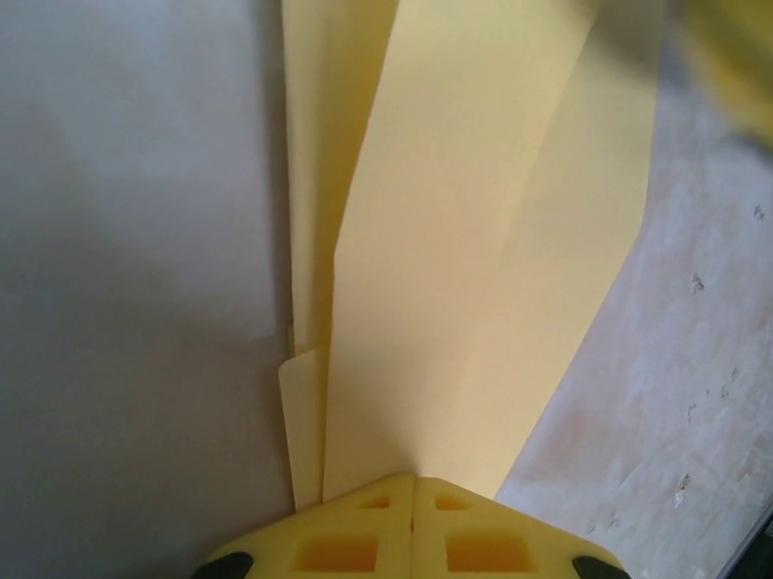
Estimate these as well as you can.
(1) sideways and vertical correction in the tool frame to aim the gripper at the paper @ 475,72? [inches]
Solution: Shift 0.4 in to the right and 2.8 in up.
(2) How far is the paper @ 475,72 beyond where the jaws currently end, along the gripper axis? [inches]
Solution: It's 0.8 in.
